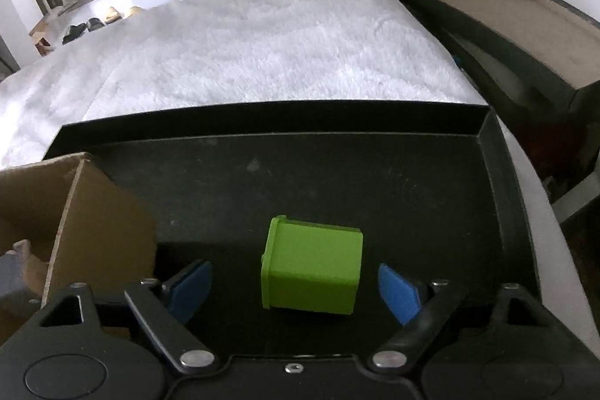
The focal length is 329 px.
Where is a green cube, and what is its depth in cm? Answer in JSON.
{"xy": [312, 270], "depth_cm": 14.1}
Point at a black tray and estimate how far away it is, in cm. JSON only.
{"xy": [373, 182], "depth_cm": 21.1}
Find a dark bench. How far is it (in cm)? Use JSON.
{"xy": [526, 24], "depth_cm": 36.5}
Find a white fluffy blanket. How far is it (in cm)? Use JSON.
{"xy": [263, 42], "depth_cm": 33.3}
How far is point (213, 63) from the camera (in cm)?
32.7
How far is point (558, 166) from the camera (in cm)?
41.5
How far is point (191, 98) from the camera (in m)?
0.30
